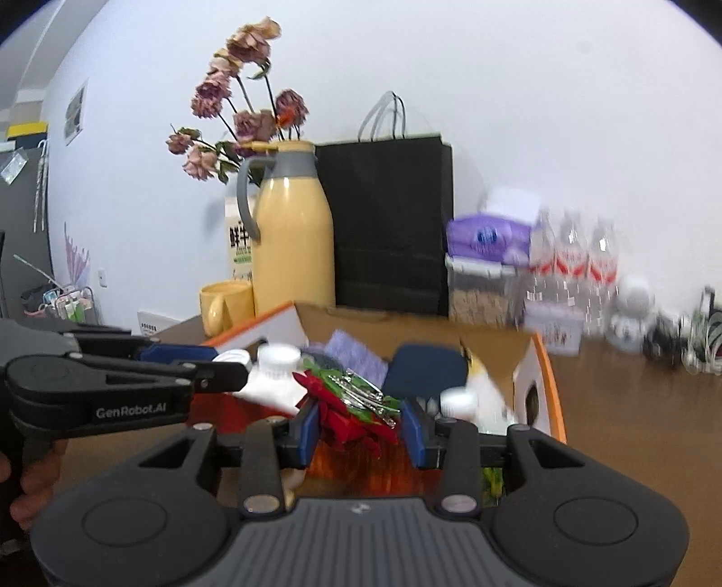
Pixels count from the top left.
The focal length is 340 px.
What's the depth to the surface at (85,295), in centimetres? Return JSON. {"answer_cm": 133.5}
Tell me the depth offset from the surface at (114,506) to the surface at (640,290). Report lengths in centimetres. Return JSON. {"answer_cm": 39.2}
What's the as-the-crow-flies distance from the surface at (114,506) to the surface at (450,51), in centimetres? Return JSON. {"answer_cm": 76.1}
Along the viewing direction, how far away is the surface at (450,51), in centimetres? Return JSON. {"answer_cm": 48.3}
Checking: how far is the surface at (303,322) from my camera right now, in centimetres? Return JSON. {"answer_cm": 47.4}
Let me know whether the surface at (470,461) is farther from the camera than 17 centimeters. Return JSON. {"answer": false}
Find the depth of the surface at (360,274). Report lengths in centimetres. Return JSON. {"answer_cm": 60.7}
